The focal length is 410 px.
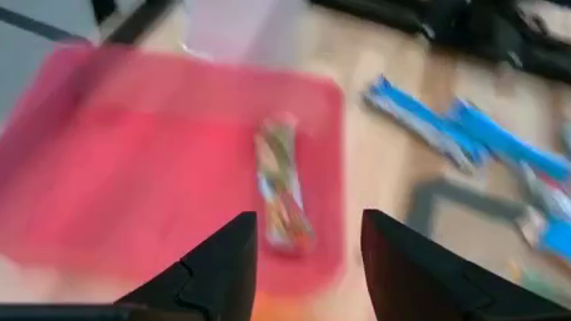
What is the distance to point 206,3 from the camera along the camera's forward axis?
0.36 metres

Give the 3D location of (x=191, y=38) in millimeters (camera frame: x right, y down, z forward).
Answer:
(-95, -123, 403)

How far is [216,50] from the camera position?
40.4 cm

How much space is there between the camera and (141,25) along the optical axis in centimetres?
45.7

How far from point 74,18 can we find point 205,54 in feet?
5.58

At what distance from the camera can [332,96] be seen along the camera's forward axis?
36.5 centimetres

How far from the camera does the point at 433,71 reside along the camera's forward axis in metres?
0.49

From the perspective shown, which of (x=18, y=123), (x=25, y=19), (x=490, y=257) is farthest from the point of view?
(x=25, y=19)

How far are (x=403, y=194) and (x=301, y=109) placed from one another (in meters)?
0.12

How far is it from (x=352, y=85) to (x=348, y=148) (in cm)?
9.2

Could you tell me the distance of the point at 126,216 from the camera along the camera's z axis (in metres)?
0.33

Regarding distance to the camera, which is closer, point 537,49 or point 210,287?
point 210,287

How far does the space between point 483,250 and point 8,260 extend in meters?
0.39

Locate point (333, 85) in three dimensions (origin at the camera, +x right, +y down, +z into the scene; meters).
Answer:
(0.042, -0.067, 0.361)

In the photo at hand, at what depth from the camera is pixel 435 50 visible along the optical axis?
1.701ft

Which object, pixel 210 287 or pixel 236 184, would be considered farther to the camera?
pixel 236 184

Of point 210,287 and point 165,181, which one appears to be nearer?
point 210,287

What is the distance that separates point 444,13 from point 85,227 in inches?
18.60

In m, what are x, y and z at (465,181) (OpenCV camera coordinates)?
(0.176, 0.021, 0.398)

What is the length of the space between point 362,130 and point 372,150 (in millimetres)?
26

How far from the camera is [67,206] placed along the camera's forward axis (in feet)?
1.08

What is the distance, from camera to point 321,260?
0.29 metres

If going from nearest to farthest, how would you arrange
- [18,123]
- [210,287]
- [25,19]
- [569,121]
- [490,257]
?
1. [210,287]
2. [18,123]
3. [490,257]
4. [569,121]
5. [25,19]
